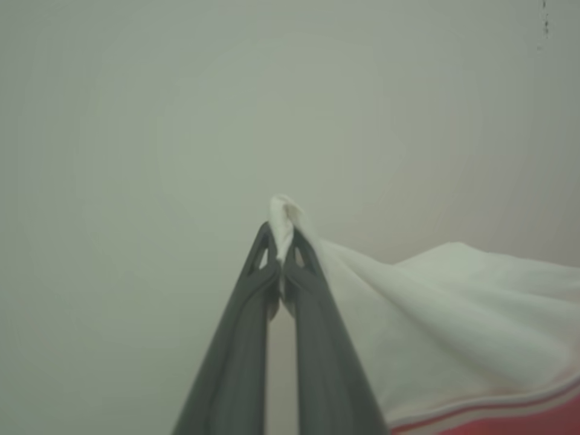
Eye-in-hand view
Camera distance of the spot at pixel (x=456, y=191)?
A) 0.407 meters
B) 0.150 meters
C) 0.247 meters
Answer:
C
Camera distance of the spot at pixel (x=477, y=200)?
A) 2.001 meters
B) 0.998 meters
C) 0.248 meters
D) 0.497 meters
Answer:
C
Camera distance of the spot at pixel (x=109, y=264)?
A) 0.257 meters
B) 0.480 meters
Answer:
A
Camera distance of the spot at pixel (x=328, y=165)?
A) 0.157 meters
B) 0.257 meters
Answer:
B
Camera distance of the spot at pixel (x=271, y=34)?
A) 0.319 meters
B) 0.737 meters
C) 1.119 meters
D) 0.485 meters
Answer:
A
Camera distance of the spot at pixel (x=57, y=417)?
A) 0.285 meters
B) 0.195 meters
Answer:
A
